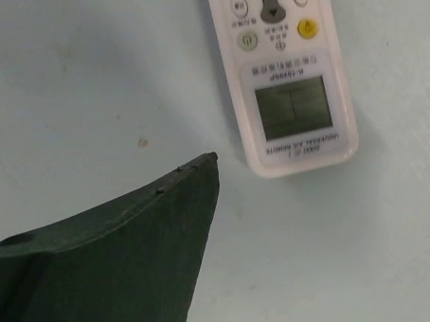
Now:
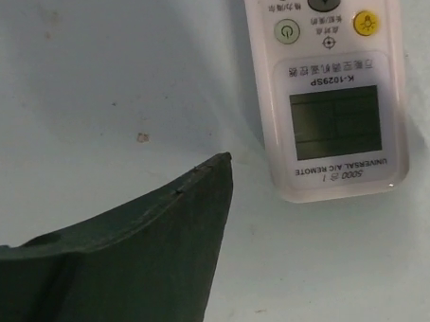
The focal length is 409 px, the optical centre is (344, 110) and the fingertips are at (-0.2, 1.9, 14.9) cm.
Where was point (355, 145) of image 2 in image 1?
[311, 124]
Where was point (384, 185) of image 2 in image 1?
[338, 156]
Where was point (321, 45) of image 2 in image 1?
[275, 49]
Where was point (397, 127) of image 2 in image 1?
[343, 107]
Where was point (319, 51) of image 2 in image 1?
[274, 53]
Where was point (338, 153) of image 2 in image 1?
[298, 132]
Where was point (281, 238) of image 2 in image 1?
[263, 219]
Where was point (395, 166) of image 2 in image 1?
[345, 139]
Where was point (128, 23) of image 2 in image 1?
[124, 52]
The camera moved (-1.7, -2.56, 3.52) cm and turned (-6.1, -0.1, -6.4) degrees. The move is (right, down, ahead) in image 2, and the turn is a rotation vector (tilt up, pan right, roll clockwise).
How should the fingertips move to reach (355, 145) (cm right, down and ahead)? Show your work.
Same point in image 1: (311, 124)
Lens distortion: small
Corrected for the turn = (311, 124) rotated by (6.1, 0.1, 6.4) degrees = (313, 77)
Parallax in y = 77 − 145 = -68 px
Pixels from centre = 77 − 110 = -33 px
Depth = (focal length × move down − pixels from centre × move ahead) ÷ parallax = (409 × (-2.56) − (-33) × 3.52) ÷ (-68) = (-1047.04 − (-116.16)) ÷ (-68) = -930.88 ÷ (-68) = 13.7 cm
Right of the camera = (x − centre x) × depth ÷ focal length = (355 − 344) × 13.7 ÷ 409 = 0.4 cm
Down from the camera = (y − centre y) × depth ÷ focal length = (145 − 110) × 13.7 ÷ 409 = 1.2 cm
Offset = (right, down, depth) − fingertips = (0.4, 1.2, 13.7) − (-0.2, 1.9, 14.9) = (0.6, -0.7, -1.2) cm
Between the fingers? maybe
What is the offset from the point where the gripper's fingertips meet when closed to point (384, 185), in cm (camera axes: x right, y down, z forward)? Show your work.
Same point in image 1: (338, 156)
Lens distortion: small
Corrected for the turn = (338, 156) rotated by (6.1, 0.1, 6.4) degrees = (336, 111)
Parallax in y = 111 − 185 = -74 px
Pixels from centre = 111 − 110 = 1 px
Depth = (focal length × move down − pixels from centre × move ahead) ÷ parallax = (409 × (-2.56) − 1 × 3.52) ÷ (-74) = (-1047.04 − 3.52) ÷ (-74) = -1050.56 ÷ (-74) = 14.2 cm
Right of the camera = (x − centre x) × depth ÷ focal length = (384 − 344) × 14.2 ÷ 409 = 1.4 cm
Down from the camera = (y − centre y) × depth ÷ focal length = (185 − 110) × 14.2 ÷ 409 = 2.6 cm
Offset = (right, down, depth) − fingertips = (1.4, 2.6, 14.2) − (-0.2, 1.9, 14.9) = (1.6, 0.7, -0.7) cm
Between the fingers? yes
